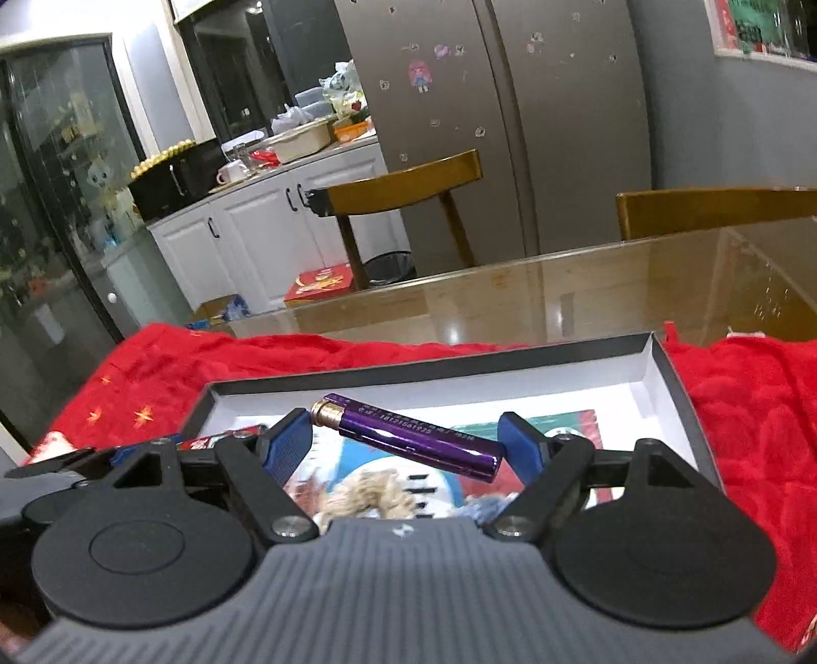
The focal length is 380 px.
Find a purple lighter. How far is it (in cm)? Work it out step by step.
Position in the image: (435, 446)
Edge pixels: (400, 456), (411, 418)
Apparent size = sqrt((411 - 400)^2 + (456 - 418)^2) = 40 px
Real size ≈ 1.4 cm
Distance from the camera = focal length * real size / apparent size = 380 * 1.4 / 40 = 13.3 cm
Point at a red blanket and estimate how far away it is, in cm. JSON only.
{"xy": [163, 383], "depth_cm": 38.0}
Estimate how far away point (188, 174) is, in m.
1.56
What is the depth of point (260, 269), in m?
1.84
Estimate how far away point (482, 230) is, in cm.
127.0
